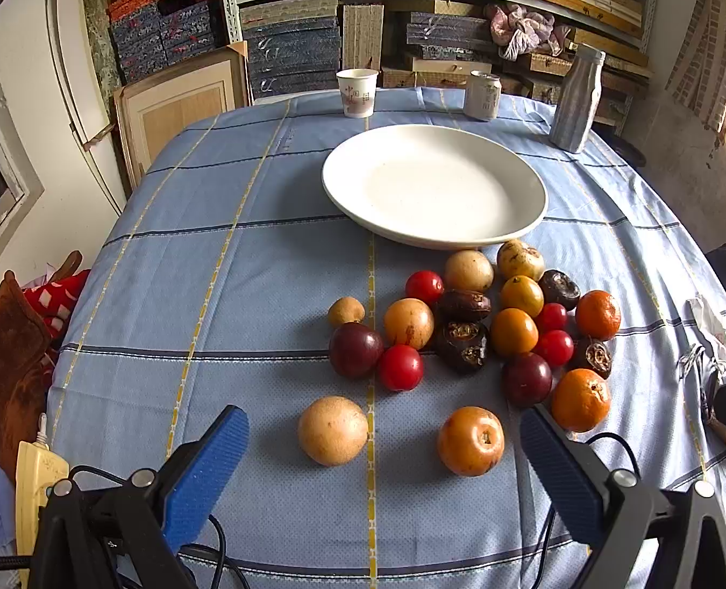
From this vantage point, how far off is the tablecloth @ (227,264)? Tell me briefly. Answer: Close to 32.0 cm.
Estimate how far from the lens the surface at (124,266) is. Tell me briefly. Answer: Roughly 32.3 cm from the viewpoint.
